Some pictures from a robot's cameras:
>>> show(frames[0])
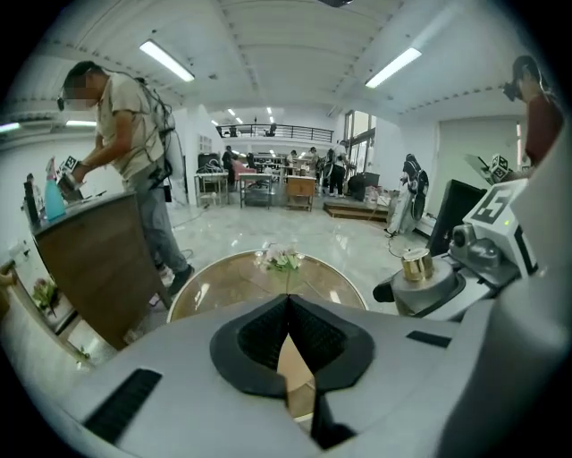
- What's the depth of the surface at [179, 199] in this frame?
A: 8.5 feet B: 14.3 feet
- A: 8.5 feet
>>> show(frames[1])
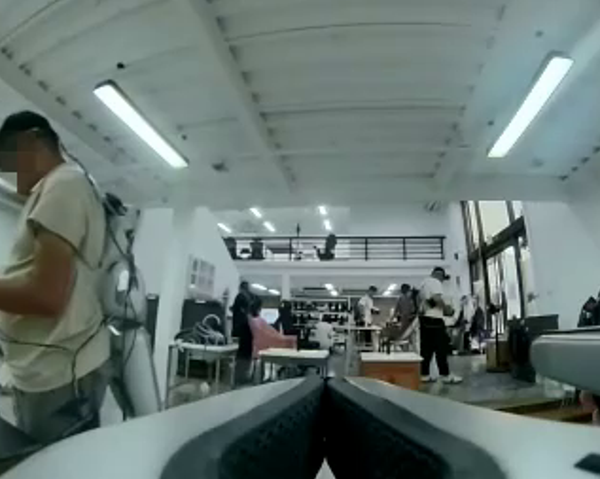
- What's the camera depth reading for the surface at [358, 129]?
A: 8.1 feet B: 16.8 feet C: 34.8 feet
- A: 8.1 feet
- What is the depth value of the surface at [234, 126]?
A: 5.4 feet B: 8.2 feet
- B: 8.2 feet
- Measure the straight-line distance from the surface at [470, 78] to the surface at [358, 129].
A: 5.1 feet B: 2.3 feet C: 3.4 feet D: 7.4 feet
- C: 3.4 feet
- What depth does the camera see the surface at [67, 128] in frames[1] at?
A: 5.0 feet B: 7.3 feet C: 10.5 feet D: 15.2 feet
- B: 7.3 feet
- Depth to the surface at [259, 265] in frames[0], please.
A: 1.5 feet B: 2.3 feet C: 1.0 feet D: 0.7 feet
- A: 1.5 feet
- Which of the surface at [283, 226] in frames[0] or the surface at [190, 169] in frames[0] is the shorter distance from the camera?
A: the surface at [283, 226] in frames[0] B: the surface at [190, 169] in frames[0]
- A: the surface at [283, 226] in frames[0]
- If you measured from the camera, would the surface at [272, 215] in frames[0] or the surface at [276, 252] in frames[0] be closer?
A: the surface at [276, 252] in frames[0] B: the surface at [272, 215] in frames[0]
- A: the surface at [276, 252] in frames[0]
